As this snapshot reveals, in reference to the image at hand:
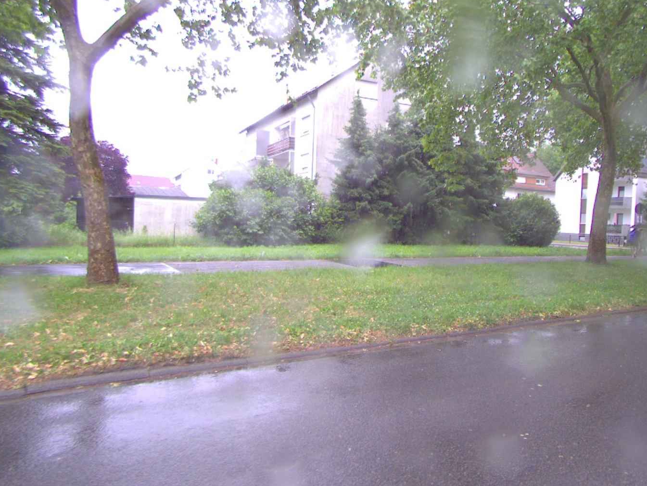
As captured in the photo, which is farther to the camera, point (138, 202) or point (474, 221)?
point (474, 221)

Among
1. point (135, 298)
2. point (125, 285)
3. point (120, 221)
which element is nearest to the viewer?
point (135, 298)

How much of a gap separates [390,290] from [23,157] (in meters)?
16.7

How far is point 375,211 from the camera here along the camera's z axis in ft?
97.6

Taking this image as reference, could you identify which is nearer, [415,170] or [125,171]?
[415,170]

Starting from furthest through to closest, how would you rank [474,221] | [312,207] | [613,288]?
[474,221]
[312,207]
[613,288]

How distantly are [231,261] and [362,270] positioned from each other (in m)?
3.56

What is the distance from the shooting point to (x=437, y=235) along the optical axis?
3148 centimetres

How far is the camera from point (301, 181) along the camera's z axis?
1094 inches

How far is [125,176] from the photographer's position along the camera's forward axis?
164 feet

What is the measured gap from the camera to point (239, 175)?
26.3 metres

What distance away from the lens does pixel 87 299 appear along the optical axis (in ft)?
22.9

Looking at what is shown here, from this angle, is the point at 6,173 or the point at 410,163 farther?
the point at 410,163

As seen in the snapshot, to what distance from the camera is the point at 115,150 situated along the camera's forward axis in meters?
52.4

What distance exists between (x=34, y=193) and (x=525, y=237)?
30.6 meters

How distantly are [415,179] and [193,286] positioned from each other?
78.1 ft

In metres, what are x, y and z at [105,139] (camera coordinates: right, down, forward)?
(-23.65, -10.82, 52.12)

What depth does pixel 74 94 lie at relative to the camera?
306 inches

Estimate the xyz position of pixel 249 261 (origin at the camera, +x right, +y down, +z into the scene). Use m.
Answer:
(-2.02, 0.47, 13.12)

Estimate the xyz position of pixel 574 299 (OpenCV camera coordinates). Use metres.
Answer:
(4.72, 1.02, 8.76)

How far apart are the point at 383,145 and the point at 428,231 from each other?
20.6 ft

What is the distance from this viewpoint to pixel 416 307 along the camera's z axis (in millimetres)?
7365

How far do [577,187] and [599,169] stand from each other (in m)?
43.6
